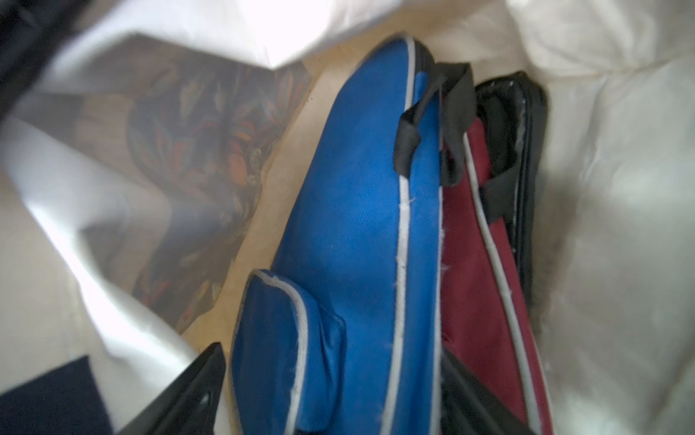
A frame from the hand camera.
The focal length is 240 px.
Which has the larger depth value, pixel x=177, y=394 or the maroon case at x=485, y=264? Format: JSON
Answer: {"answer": "maroon case at x=485, y=264"}
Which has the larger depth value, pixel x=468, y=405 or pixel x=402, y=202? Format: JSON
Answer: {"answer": "pixel x=402, y=202"}
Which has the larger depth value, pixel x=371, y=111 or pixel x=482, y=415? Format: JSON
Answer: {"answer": "pixel x=371, y=111"}
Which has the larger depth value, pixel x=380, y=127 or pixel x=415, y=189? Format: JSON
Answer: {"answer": "pixel x=380, y=127"}
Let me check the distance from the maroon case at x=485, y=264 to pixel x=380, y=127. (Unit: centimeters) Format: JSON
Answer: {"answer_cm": 7.9}
